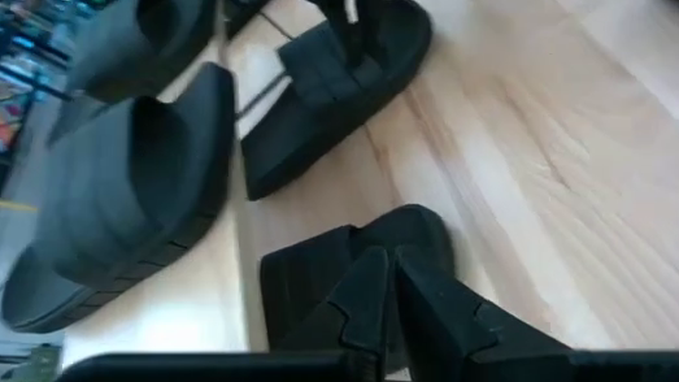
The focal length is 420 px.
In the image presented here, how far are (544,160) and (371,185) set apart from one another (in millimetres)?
146

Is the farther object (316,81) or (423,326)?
(316,81)

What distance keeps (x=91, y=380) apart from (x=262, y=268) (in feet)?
1.088

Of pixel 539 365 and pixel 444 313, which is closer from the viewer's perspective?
pixel 539 365

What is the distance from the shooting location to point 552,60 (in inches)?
12.16

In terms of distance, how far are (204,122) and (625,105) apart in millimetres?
261

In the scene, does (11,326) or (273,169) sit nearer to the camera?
(11,326)

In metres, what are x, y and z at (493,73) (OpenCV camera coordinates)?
(0.126, -0.096, 0.339)

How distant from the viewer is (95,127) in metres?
0.258

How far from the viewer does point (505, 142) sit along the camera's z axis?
310 millimetres

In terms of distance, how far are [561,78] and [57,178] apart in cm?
34.2

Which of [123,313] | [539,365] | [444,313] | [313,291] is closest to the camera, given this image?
[539,365]

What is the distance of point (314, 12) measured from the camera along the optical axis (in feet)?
1.804

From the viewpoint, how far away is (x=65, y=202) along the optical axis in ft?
0.784

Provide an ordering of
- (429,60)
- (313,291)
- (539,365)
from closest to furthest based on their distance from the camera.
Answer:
(539,365) < (313,291) < (429,60)

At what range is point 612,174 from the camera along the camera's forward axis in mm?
257

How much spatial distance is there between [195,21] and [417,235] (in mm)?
239

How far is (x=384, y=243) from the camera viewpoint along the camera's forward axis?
0.317 meters

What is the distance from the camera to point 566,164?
0.276 m

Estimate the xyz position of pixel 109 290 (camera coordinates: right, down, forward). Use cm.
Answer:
(-14.6, 6.3, 26.8)

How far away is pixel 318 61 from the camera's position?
0.394 metres

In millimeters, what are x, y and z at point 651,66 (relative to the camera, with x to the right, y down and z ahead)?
(201, -80, 264)

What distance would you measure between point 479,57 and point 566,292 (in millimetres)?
203
